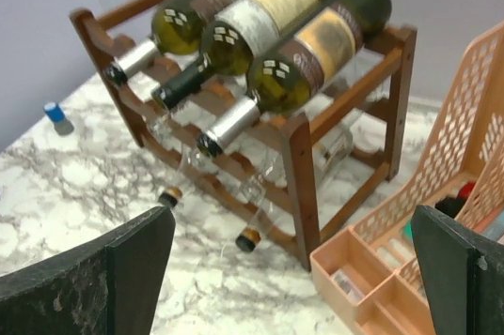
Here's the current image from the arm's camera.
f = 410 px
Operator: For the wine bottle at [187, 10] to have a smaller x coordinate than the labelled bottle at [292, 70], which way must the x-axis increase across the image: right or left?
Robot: right
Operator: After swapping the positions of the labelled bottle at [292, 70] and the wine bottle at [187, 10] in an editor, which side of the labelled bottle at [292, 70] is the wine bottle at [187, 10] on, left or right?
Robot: right
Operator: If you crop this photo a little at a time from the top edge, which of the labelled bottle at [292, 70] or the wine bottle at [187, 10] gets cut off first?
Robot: the wine bottle
